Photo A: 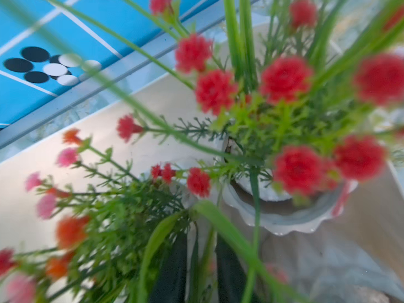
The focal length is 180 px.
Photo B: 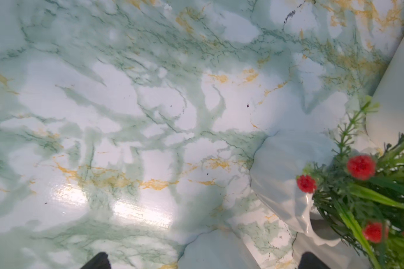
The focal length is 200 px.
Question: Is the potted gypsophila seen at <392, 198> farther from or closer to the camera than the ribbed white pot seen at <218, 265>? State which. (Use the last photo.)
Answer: closer

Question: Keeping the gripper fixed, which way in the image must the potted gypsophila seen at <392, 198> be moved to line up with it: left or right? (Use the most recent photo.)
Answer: left

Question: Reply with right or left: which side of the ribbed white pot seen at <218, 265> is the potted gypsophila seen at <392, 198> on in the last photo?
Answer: right

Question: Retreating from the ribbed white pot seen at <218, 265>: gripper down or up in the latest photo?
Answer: up

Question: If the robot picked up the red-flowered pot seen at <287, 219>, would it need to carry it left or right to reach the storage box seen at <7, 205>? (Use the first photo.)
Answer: left

